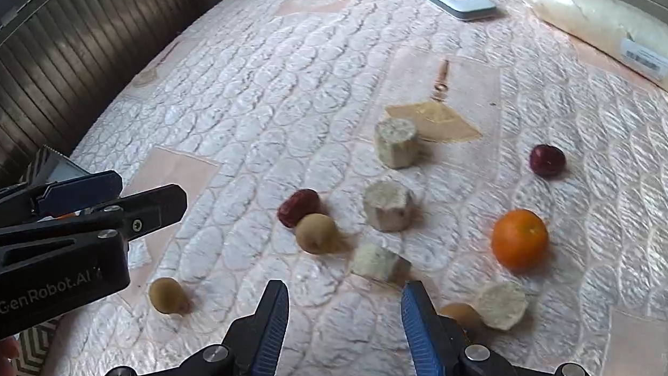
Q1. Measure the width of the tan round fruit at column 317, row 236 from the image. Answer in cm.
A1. 2.5

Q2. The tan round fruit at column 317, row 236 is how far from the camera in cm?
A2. 18.5

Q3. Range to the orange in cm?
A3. 15.4

